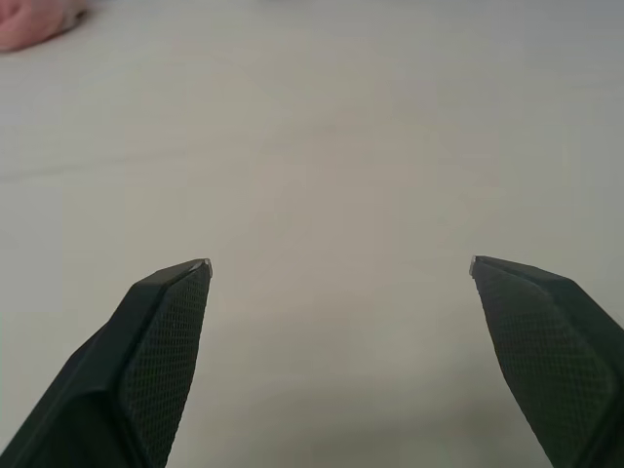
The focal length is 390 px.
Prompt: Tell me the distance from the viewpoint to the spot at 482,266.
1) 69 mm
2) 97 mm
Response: 2) 97 mm

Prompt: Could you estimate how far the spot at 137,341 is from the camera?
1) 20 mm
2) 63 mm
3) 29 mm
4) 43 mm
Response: 2) 63 mm

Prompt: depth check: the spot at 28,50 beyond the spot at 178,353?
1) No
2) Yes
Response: 2) Yes

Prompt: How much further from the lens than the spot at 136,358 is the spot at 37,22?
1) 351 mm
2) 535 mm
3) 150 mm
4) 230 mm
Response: 1) 351 mm

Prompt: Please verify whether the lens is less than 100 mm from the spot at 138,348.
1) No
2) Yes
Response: 2) Yes

